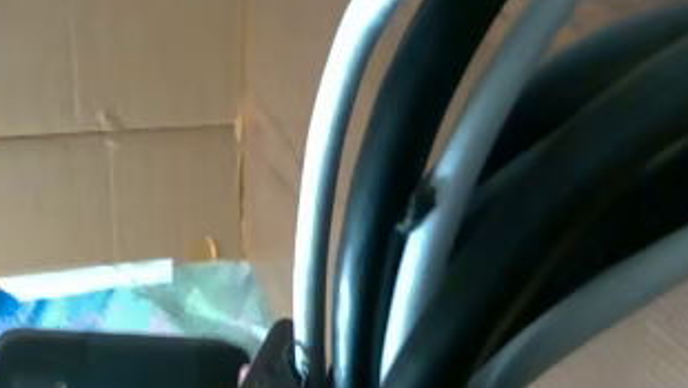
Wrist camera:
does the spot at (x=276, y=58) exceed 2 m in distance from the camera no
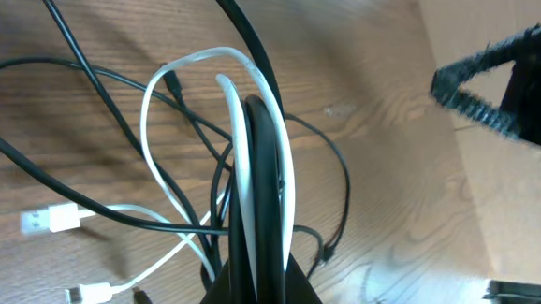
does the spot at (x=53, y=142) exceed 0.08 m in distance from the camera yes
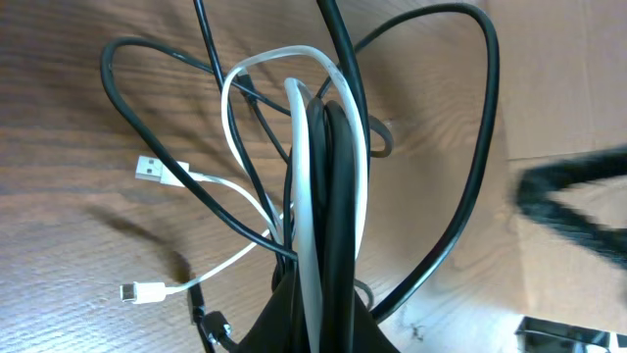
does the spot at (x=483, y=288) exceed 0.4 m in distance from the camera yes
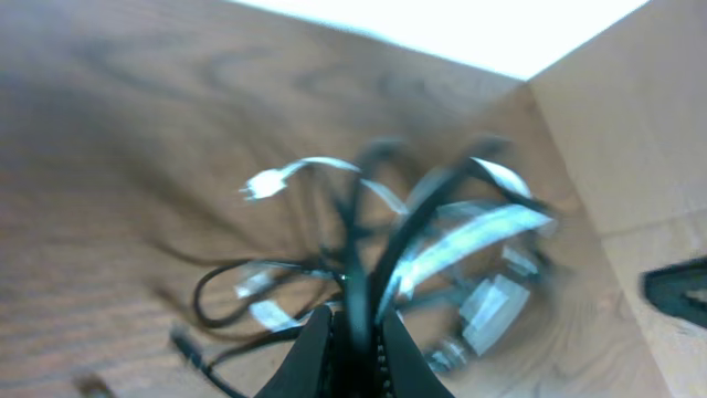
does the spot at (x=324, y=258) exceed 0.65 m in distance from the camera no
